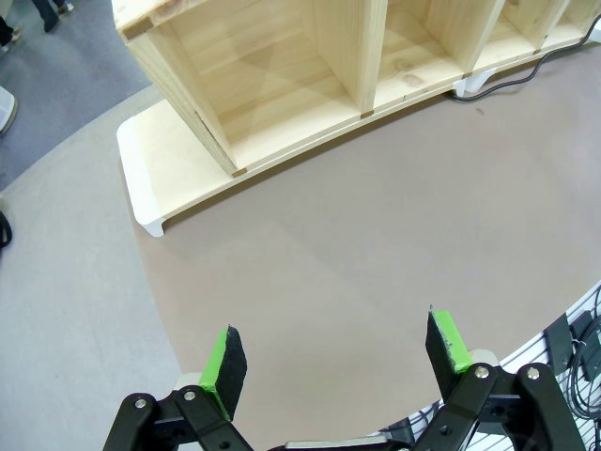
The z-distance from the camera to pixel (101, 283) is 1363mm.
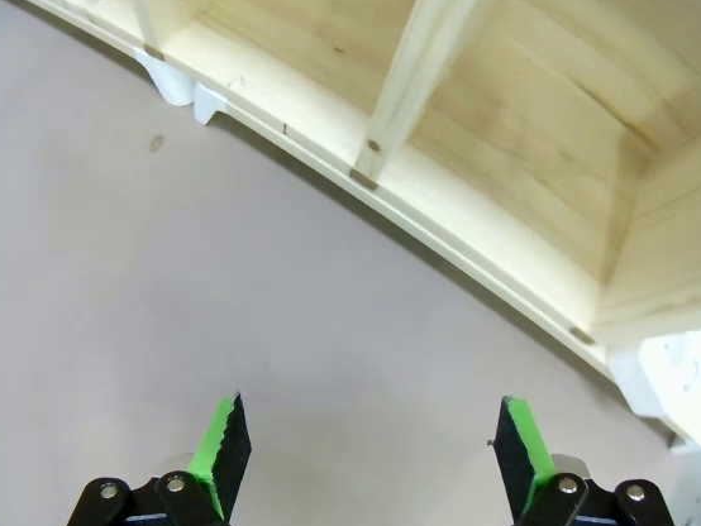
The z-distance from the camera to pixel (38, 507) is 262mm.
